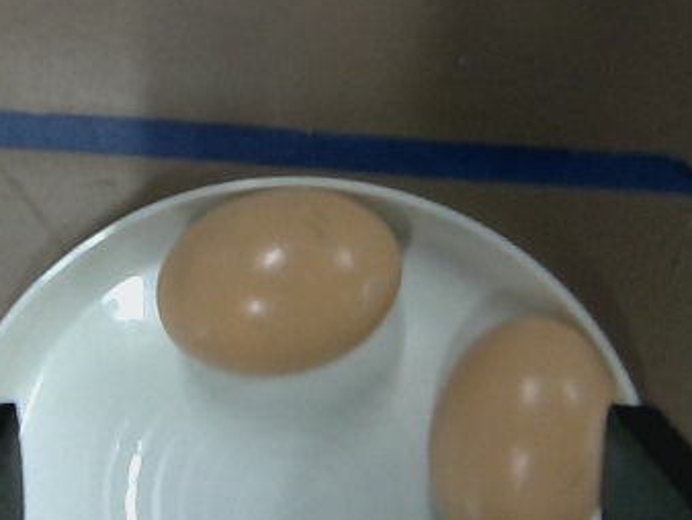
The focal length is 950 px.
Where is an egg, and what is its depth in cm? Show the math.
Pixel: (273, 285)
Opposite edges: (158, 281), (400, 281)
Size in pixels = 400 - 158 = 242 px
True size ≈ 5.7 cm
Distance from the camera = focal length * true size / size in pixels = 950 * 5.7 / 242 = 22.4 cm
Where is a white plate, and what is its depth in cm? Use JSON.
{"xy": [191, 488], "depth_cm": 25.5}
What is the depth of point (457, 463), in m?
0.229
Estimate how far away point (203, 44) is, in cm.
24.4
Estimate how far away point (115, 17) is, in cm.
24.5
